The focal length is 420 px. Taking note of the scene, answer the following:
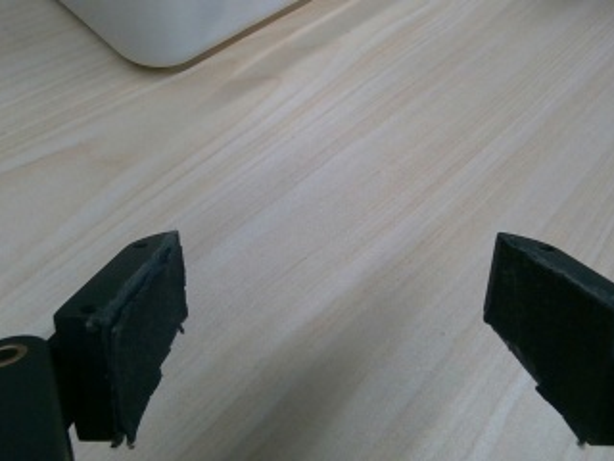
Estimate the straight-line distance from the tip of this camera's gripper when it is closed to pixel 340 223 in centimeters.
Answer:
5.0

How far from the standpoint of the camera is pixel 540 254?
0.082 meters

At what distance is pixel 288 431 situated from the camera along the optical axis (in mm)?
126

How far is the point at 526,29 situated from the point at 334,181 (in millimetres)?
164

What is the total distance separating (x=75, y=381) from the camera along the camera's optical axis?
6.4 centimetres

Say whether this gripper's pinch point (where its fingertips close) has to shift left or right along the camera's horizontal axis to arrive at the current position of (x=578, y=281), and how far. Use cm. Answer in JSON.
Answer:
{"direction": "right", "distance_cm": 4.0}

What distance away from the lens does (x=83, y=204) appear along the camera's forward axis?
0.151 metres

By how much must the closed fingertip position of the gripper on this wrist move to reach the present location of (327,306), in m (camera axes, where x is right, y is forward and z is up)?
(-0.001, 0.033, -0.019)

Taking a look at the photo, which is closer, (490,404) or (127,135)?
(490,404)

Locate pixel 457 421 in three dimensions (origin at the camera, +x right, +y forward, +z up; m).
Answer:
(0.049, 0.135, -0.062)

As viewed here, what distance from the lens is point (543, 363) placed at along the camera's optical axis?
0.080m

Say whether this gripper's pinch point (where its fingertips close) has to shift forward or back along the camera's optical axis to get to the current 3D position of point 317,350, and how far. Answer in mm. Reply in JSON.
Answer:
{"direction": "forward", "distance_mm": 25}

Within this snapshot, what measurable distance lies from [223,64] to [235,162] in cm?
5.7

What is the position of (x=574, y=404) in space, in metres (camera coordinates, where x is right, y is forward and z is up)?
(0.046, 0.072, -0.030)

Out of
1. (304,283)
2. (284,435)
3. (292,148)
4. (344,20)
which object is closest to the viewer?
(284,435)

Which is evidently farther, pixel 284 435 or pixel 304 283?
pixel 304 283

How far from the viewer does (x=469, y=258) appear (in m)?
0.164

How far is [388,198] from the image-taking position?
0.171 m

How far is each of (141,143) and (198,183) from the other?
3.1cm

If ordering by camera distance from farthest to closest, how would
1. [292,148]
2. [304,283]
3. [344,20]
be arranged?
[344,20] > [292,148] > [304,283]

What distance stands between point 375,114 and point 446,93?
0.042m

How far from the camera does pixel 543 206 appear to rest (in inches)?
7.13

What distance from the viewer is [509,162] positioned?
19.0cm

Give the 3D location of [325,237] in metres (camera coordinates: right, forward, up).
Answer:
(0.007, 0.159, -0.003)

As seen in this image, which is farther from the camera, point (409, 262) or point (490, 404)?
point (409, 262)

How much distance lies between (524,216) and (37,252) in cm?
18.9

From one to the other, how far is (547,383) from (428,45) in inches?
7.55
